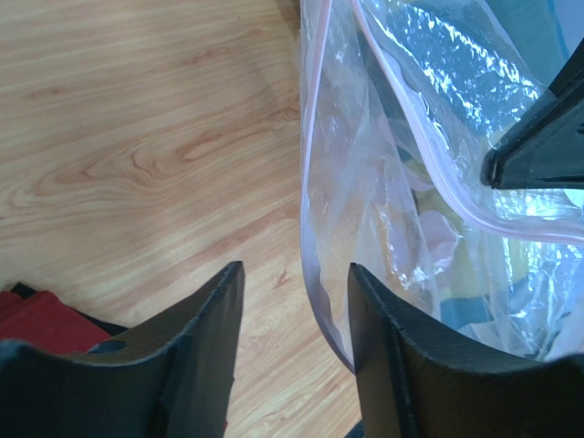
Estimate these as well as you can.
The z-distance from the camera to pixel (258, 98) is 16.5in.
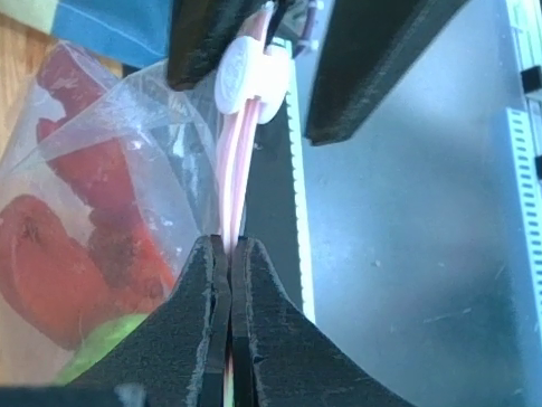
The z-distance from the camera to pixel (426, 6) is 5.8in.
